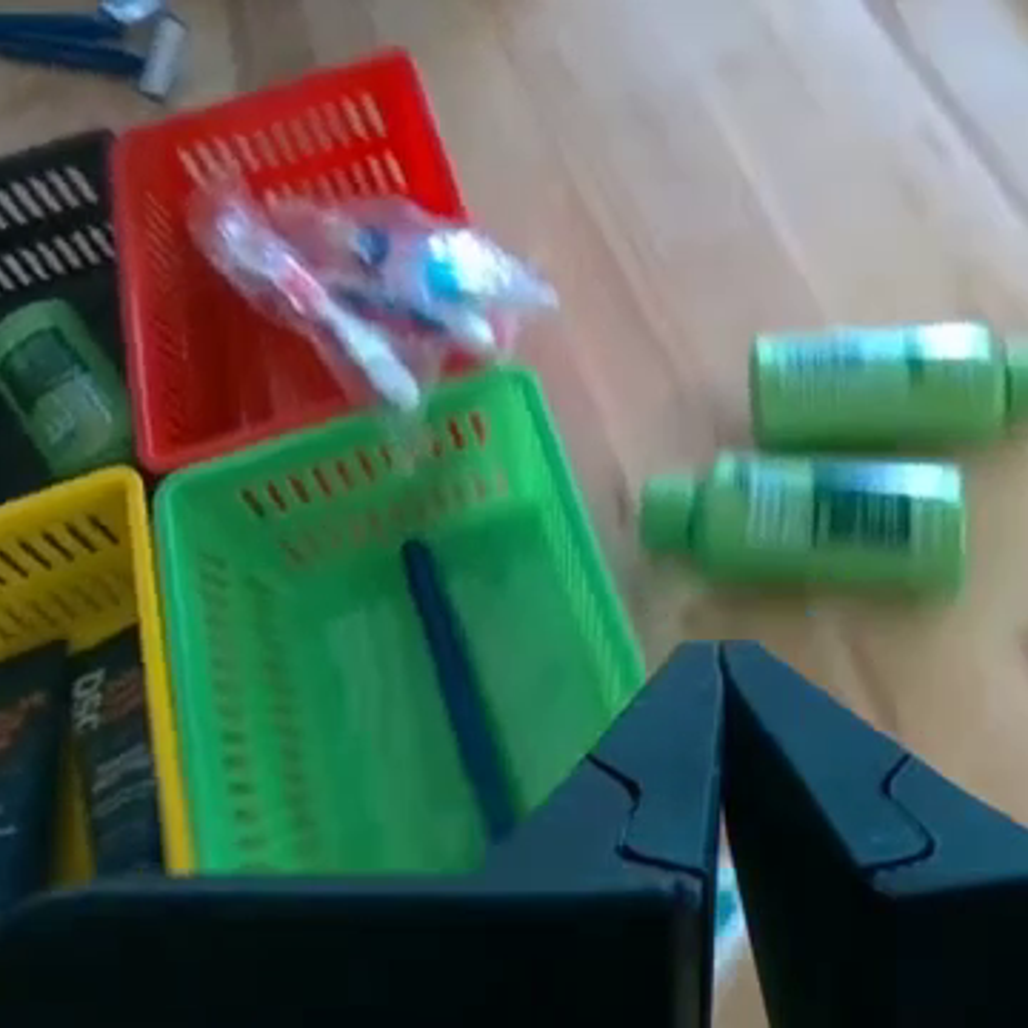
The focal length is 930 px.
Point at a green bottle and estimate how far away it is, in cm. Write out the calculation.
Position in the image: (789, 518)
Edge pixels: (644, 509), (963, 531)
Span in the image = √((963 − 644)² + (531 − 509)²) = 320 px
True span ≈ 9.5 cm
Distance = focal length × true span / span in the image = 930 × 9.5 / 320 = 27.6 cm
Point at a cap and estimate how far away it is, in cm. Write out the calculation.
Position in the image: (669, 495)
Edge pixels: (669, 475), (669, 549)
Span in the image = 549 − 475 = 74 px
True span ≈ 2.3 cm
Distance = focal length × true span / span in the image = 930 × 2.3 / 74 = 28.9 cm
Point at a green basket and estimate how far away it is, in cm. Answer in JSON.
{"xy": [326, 786], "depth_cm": 27.4}
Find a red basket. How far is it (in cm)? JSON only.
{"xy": [326, 138], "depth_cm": 35.4}
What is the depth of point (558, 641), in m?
0.288
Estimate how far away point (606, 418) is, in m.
0.329
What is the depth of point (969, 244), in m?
0.349
